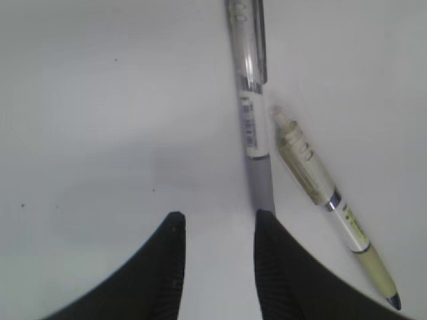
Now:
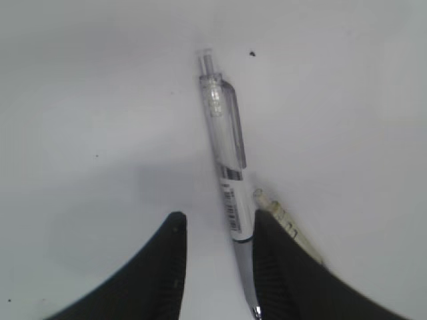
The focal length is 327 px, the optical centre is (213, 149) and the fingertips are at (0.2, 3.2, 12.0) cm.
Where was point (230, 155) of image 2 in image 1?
[252, 65]
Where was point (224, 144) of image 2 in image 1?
[246, 52]
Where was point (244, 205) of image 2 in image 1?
[262, 120]
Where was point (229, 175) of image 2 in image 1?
[249, 86]
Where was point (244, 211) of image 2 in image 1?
[262, 127]
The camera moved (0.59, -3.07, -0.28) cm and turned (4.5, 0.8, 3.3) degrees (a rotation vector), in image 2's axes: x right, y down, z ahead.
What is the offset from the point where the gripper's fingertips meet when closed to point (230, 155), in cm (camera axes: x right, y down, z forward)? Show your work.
Match in image 1: (252, 65)
Lens distortion: small
With the camera's turn undone = (252, 65) rotated by (-4.5, -0.8, -3.3) degrees = (243, 90)
Disparity in y = 90 − 155 = -65 px
Pixels from centre = 90 − 149 = -59 px
Depth = (focal length × move down − pixels from centre × move ahead) / disparity = (327 × (-3.07) − (-59) × (-0.28)) / (-65) = (-1003.89 − 16.52) / (-65) = -1020.41 / (-65) = 15.7 cm
Right of the camera = (x − centre x) × depth / focal length = (230 − 213) × 15.7 / 327 = 0.8 cm
Down from the camera = (y − centre y) × depth / focal length = (155 − 149) × 15.7 / 327 = 0.3 cm
From the fingertips = (right, down, depth) − fingertips = (0.8, 0.3, 15.7) − (0.2, 3.2, 12.0) = (0.6, -2.9, 3.7) cm
Is that point where the fingertips would close? no
